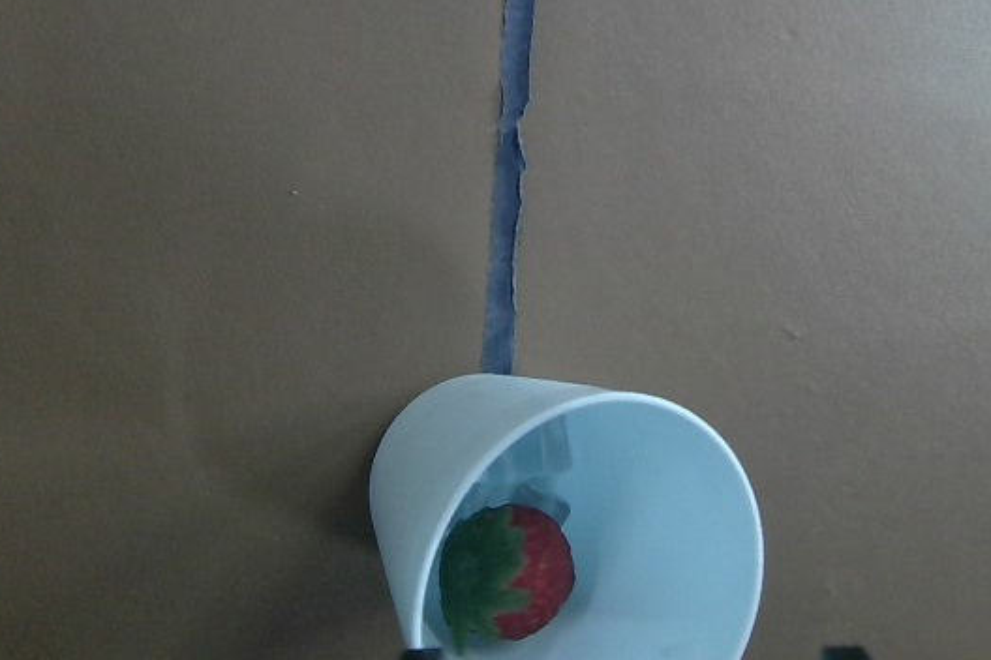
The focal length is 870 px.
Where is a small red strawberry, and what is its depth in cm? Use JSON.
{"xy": [507, 576], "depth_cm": 22.2}
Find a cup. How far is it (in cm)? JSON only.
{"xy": [650, 492], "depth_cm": 21.6}
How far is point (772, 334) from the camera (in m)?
0.292
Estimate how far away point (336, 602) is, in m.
0.229
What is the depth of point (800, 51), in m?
0.296
